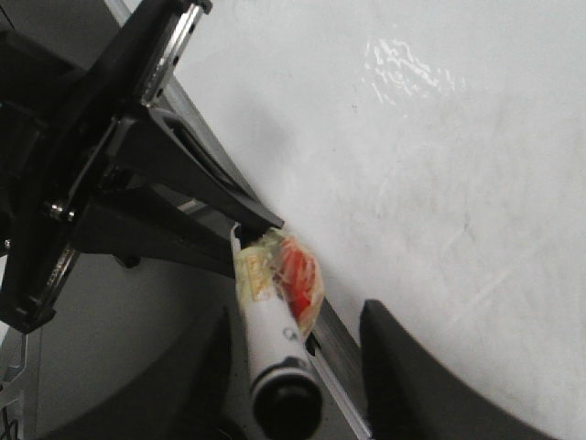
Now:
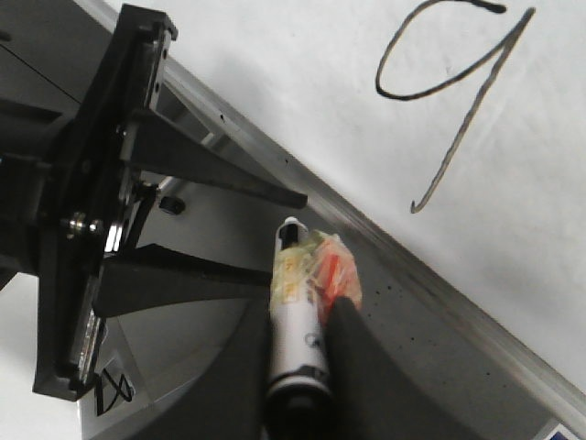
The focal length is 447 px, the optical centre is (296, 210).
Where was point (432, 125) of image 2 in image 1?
[438, 268]
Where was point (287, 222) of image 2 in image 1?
moved
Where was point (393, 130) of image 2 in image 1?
[399, 261]
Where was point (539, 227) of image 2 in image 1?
[515, 397]
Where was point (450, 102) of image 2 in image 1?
[461, 254]
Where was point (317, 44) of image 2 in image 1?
[352, 164]
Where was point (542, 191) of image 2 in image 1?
[525, 362]
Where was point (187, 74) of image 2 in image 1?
[218, 146]
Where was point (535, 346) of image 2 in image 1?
out of view
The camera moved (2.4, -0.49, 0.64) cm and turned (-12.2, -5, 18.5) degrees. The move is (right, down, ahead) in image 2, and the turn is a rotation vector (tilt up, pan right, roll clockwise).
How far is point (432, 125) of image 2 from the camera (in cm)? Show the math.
Same point in image 1: (438, 268)
Lens distortion: small
Without the rotation = (438, 268) rotated by (12.2, 5, -18.5) degrees = (479, 118)
Disparity in x = 479 - 432 = 47 px
Pixels from centre = 479 - 296 = 183 px
Depth = (focal length × move right - pixels from centre × move ahead) / disparity = (447 × 2.4 - 183 × 0.64) / 47 = (1072.8 - 117.12) / 47 = 955.68 / 47 = 20.3 cm
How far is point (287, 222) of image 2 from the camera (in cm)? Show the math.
Same point in image 1: it moved, so can't triangulate
Estimated depth ≈ 17.8 cm
